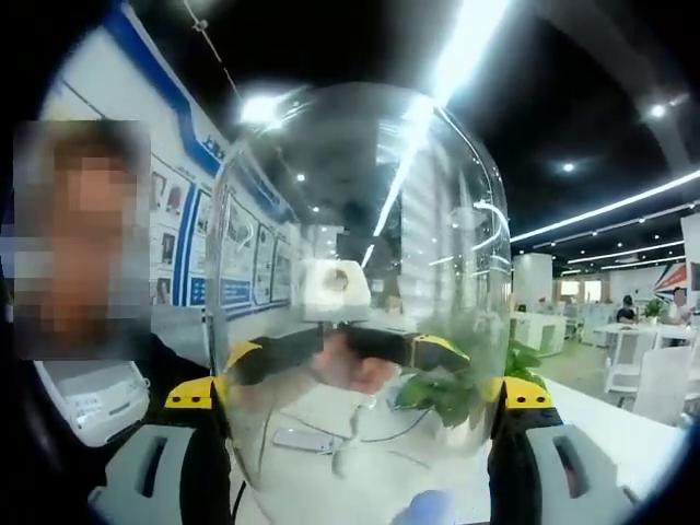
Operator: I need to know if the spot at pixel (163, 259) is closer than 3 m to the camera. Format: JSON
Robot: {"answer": true}
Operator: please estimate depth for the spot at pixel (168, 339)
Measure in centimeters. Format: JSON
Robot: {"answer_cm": 118.5}
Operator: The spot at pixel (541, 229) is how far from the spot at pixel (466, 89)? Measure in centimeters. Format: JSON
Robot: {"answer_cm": 319.8}
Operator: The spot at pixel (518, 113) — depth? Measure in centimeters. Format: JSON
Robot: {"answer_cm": 144.1}
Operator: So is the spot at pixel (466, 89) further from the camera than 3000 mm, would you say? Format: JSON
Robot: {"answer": false}
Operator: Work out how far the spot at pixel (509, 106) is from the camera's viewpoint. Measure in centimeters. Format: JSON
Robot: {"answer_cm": 142.7}
